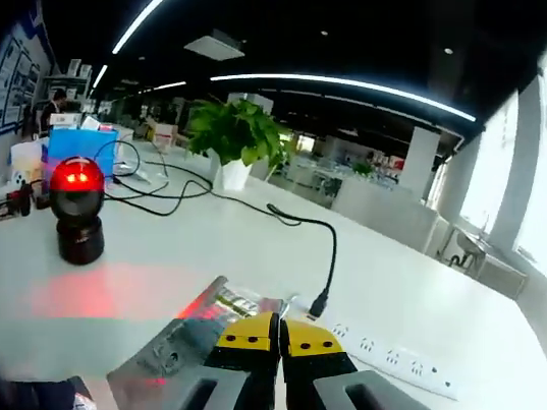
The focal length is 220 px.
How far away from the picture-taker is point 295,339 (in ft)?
0.250

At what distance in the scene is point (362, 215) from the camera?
2.752ft

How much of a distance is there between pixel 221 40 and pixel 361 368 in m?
4.053

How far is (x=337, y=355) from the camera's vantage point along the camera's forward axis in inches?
2.44

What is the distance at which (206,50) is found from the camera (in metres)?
3.173

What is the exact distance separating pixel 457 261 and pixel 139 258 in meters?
2.398

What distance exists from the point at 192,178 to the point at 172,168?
6.25 inches

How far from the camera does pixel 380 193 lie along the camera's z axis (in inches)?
32.35

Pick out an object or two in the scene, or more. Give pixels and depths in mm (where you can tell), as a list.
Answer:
- scanner (76, 209)
- silvery sheet pack (189, 343)
- tabletop (256, 256): 371 mm

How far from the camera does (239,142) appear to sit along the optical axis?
0.612m

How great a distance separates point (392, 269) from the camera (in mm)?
450

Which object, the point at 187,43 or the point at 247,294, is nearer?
the point at 247,294

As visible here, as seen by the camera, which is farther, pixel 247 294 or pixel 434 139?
pixel 434 139

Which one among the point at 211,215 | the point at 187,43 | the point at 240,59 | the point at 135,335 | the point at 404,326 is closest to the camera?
the point at 135,335

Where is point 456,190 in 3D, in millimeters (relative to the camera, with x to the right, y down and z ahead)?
(3705, -333, 3218)

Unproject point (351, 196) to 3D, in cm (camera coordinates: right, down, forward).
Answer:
(33.5, -3.6, 88.2)

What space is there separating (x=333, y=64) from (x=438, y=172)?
3925mm

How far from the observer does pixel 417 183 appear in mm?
4191
